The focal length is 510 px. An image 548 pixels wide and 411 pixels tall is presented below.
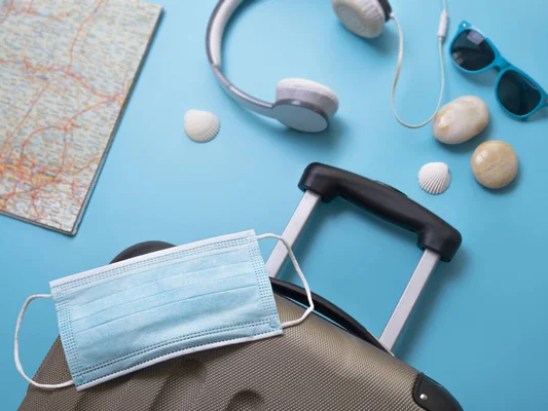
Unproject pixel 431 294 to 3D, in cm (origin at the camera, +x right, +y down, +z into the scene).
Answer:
(21, 12, 67)

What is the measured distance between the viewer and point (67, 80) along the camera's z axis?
2.50ft

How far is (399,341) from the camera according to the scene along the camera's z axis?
2.18 ft

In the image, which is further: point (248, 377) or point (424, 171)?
point (424, 171)

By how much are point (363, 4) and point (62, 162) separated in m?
0.47

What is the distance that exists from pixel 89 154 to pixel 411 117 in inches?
18.2

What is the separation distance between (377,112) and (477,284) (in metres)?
0.27

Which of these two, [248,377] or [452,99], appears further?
[452,99]

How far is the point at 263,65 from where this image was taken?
29.4 inches

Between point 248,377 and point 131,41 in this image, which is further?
point 131,41

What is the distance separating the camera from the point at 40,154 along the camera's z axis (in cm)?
75

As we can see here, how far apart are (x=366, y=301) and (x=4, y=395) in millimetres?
514

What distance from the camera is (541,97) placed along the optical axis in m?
0.67

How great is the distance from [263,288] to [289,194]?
0.24m

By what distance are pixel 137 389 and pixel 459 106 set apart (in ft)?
1.70

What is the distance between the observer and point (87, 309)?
0.48 meters

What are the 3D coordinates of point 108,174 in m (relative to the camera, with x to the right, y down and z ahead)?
(-0.24, -0.05, 0.74)

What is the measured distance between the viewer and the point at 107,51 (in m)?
0.76

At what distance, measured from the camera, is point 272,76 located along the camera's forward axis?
2.44ft

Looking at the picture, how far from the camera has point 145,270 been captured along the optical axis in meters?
0.48

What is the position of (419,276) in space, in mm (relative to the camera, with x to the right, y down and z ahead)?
(177, 86, 614)
